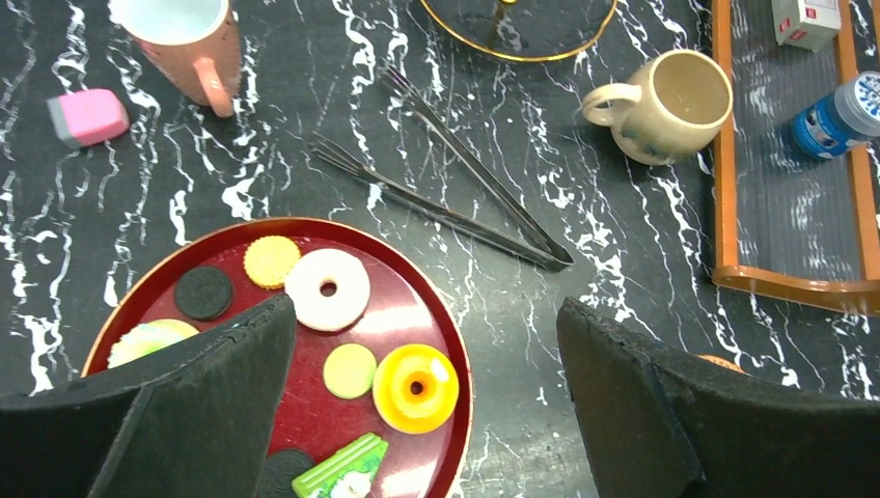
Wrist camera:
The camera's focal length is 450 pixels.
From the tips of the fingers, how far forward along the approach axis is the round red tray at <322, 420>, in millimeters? 48 millimetres
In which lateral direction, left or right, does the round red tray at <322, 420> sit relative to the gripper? Left
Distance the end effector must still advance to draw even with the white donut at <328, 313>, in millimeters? 115 millimetres
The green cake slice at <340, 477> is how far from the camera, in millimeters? 325 millimetres
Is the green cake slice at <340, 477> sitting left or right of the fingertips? Left
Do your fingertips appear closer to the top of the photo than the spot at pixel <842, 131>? No
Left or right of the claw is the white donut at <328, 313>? Left
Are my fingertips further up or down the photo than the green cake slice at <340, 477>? Up
